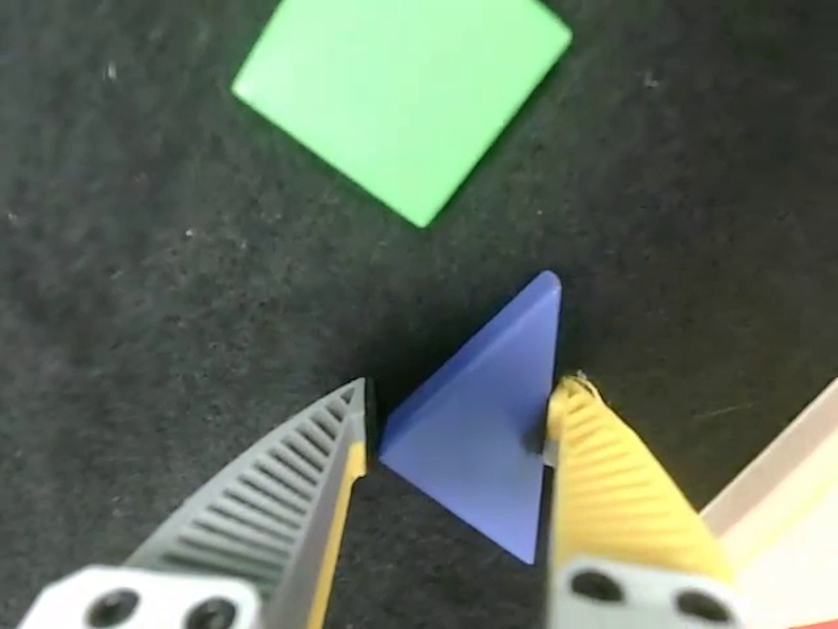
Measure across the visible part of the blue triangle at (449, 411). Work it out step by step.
Actual size ~ 2.8 cm
Edge pixels: (395, 409), (544, 417)
Apparent size = sqrt((544 - 395)**2 + (417 - 409)**2) = 149 px
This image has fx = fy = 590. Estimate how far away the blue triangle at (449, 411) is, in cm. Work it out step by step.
Depth = focal length * actual size / apparent size = 590 * 2.8 / 149 = 11.1 cm
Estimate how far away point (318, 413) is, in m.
0.104
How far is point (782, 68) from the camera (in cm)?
9.2
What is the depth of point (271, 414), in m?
0.115
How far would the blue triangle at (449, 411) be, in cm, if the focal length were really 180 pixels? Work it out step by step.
Depth = focal length * actual size / apparent size = 180 * 2.8 / 149 = 3.4 cm
